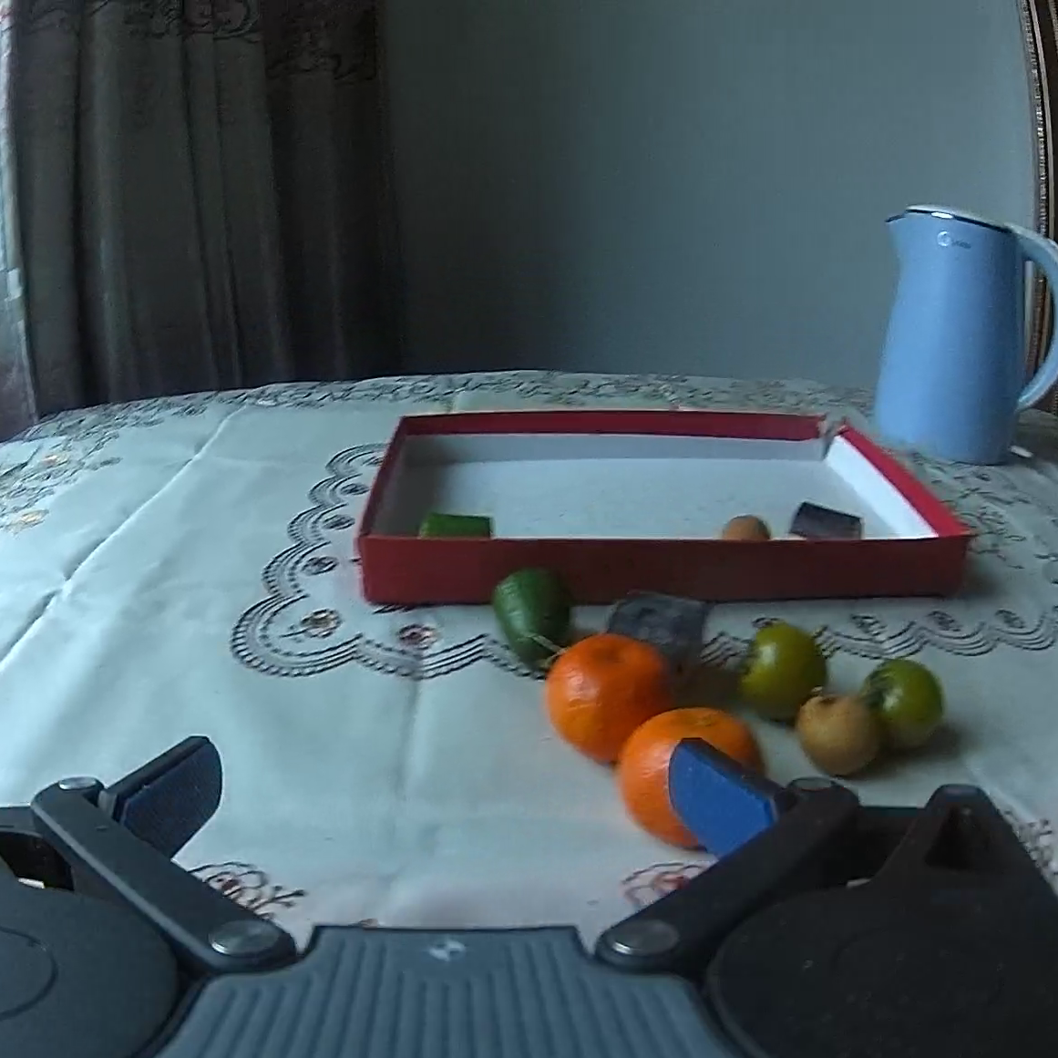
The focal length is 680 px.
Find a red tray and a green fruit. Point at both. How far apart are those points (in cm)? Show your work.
Red tray: at (647, 571), depth ≈ 29.0 cm
Green fruit: at (530, 611), depth ≈ 26.0 cm
Offset in the image plane ≈ 5.8 cm
Depth offset = 29.0 − 26.0 = 3.0 cm
Total distance = √(offset in the image plane² + depth offset²) = √(5.8² + 3.0²) = 6.5 cm
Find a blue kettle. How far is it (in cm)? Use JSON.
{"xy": [962, 336], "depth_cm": 44.5}
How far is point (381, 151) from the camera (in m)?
1.201
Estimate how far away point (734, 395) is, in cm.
63.7
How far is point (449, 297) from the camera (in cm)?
131.6
